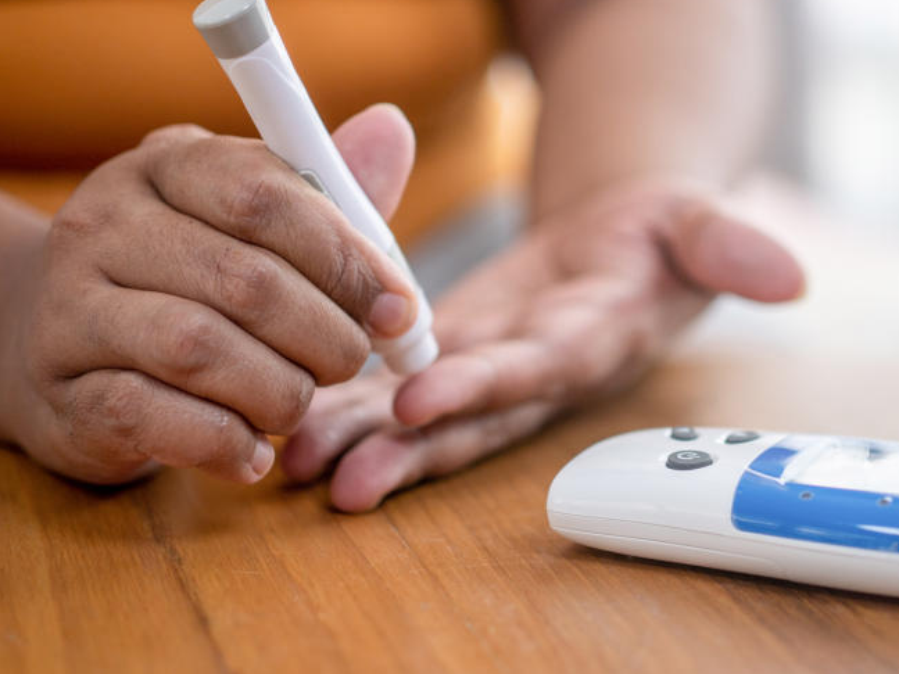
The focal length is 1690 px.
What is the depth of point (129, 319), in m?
0.385
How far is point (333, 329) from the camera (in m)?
0.392
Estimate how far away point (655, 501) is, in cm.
37.1
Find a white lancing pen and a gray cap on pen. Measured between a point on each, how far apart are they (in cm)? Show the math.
White lancing pen: at (303, 139), depth ≈ 38.6 cm
Gray cap on pen: at (233, 20), depth ≈ 36.0 cm
Offset in the image plane ≈ 2.6 cm
Depth offset = 38.6 - 36.0 = 2.6 cm
Distance = sqrt(offset in the image plane^2 + depth offset^2) = sqrt(2.6^2 + 2.6^2) = 3.7 cm
